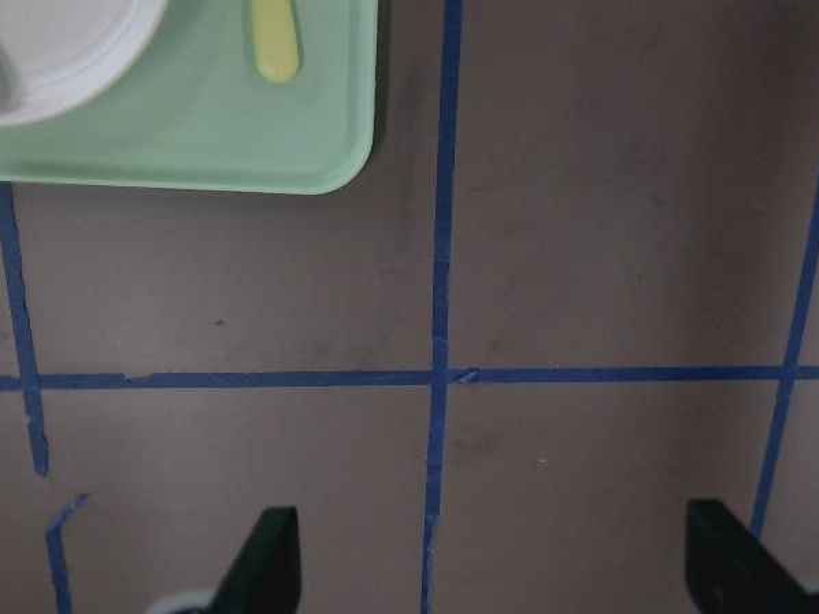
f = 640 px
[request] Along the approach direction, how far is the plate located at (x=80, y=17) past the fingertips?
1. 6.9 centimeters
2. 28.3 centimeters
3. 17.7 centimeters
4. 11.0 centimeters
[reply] 3
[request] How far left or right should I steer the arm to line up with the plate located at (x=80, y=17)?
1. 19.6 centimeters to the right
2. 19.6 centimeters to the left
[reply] 2
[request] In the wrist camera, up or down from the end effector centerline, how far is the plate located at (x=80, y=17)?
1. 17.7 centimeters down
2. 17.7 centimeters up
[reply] 2
